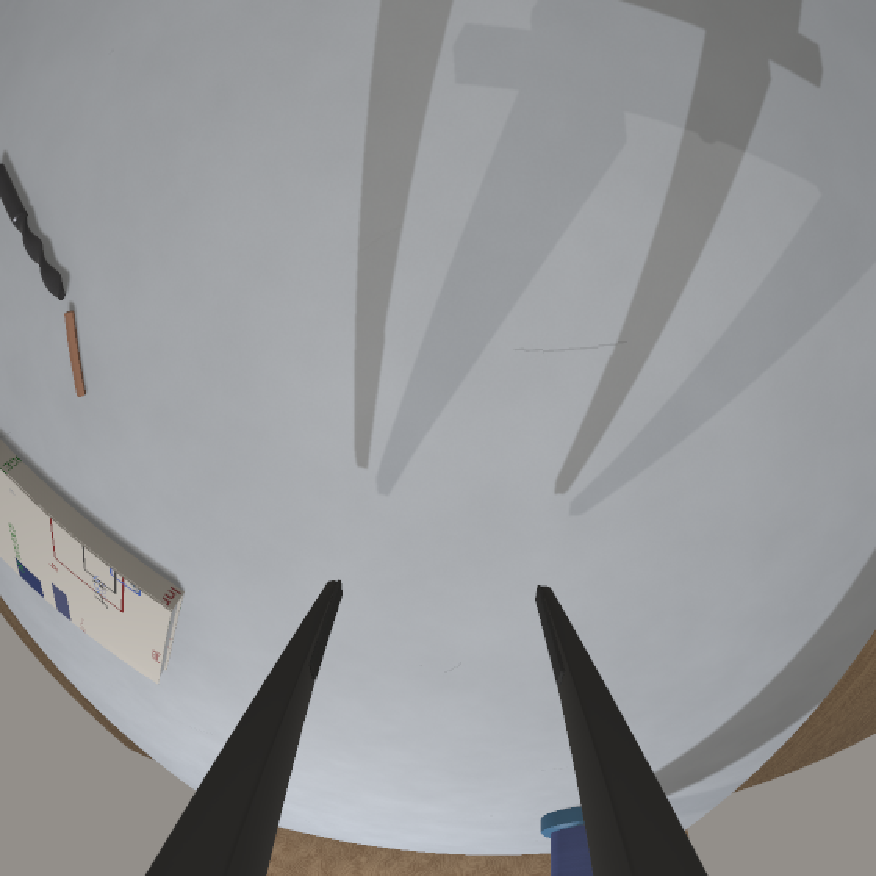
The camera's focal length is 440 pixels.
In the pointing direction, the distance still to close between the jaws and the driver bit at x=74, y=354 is 1.1 in.
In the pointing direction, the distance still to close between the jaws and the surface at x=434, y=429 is 0.9 in.
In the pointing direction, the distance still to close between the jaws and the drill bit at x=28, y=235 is 0.8 in.
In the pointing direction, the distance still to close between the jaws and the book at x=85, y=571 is 1.4 in.
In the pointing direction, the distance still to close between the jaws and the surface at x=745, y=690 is 1.2 in.
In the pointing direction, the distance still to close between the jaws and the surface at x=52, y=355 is 1.3 in.
